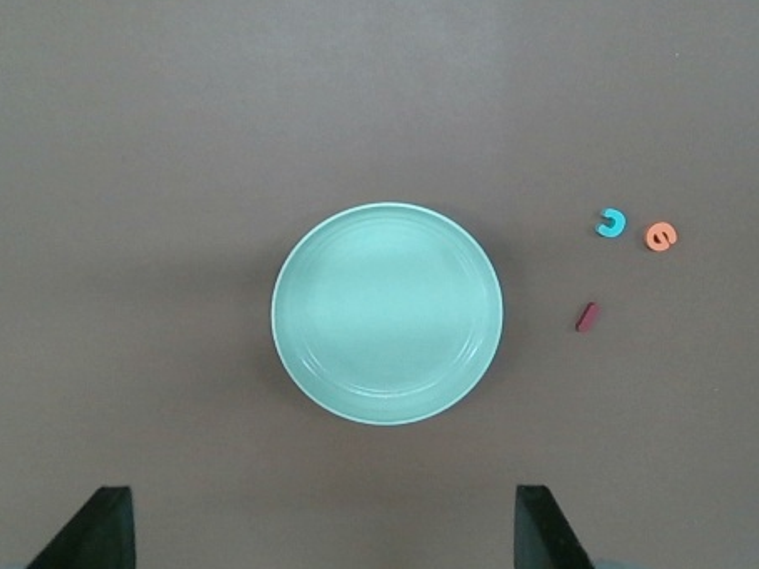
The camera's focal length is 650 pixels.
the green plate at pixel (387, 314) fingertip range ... 41.0 cm
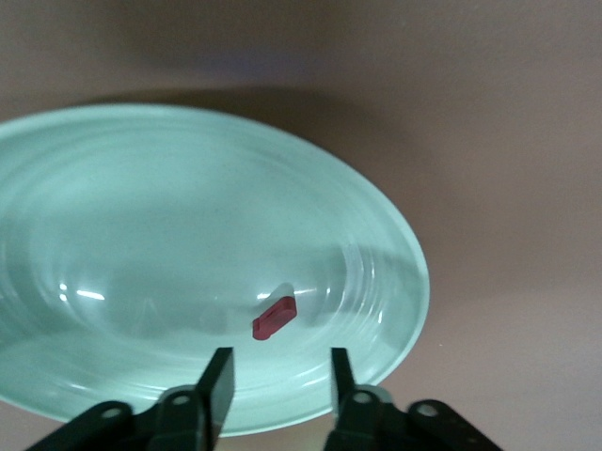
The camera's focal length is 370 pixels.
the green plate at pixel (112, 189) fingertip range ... 10.2 cm
